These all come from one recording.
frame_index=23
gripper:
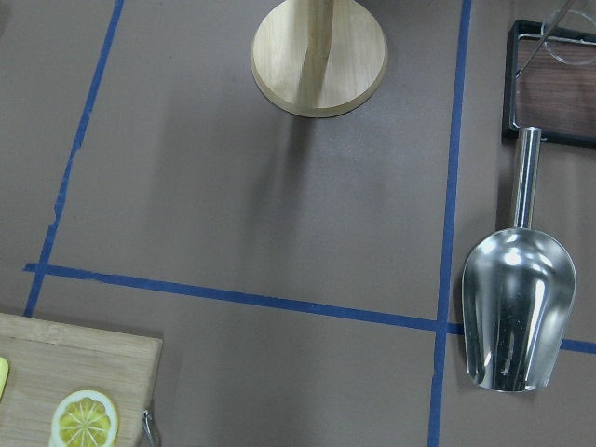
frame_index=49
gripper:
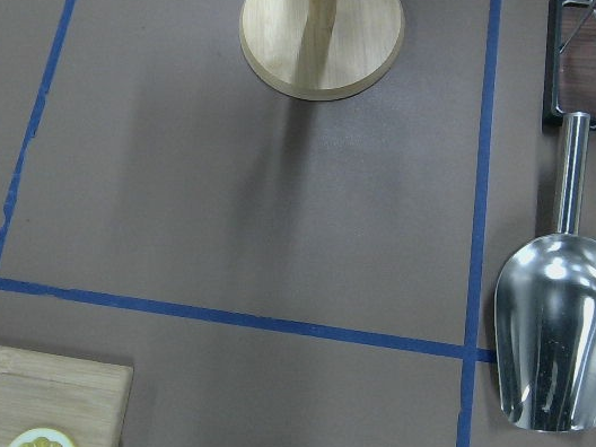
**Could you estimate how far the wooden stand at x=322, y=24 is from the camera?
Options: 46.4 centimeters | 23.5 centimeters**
46.4 centimeters

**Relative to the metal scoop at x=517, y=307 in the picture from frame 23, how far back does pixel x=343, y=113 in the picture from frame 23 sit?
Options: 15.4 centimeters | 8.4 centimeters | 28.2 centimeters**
8.4 centimeters

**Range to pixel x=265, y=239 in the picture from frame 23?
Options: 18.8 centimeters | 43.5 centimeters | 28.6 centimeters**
43.5 centimeters

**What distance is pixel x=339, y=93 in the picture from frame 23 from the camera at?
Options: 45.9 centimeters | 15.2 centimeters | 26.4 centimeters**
45.9 centimeters

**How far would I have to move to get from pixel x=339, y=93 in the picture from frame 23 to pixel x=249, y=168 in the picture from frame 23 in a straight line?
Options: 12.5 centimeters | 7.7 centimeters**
12.5 centimeters

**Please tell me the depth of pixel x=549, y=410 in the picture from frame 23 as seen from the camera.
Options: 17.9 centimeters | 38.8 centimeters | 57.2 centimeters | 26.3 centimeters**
38.8 centimeters

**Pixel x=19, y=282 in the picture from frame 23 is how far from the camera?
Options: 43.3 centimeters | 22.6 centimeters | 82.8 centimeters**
43.3 centimeters

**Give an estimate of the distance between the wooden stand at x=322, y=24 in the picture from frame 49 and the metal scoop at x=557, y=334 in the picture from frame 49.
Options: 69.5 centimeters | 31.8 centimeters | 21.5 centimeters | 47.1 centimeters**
31.8 centimeters

